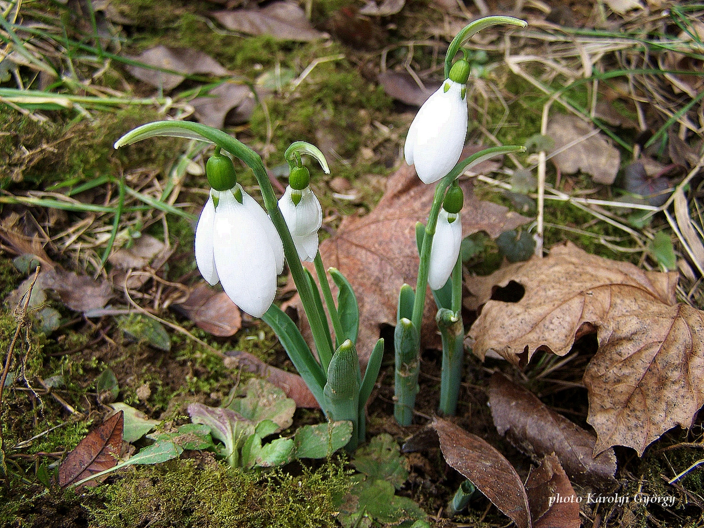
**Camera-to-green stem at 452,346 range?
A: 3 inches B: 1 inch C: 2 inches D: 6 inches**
D

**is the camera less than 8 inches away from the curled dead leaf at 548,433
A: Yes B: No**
A

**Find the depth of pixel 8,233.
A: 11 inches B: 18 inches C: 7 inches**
C

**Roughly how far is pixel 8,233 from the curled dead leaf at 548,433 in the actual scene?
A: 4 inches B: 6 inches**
B

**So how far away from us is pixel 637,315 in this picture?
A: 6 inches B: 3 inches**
A

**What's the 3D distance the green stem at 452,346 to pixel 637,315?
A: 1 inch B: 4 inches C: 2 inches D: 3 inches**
C

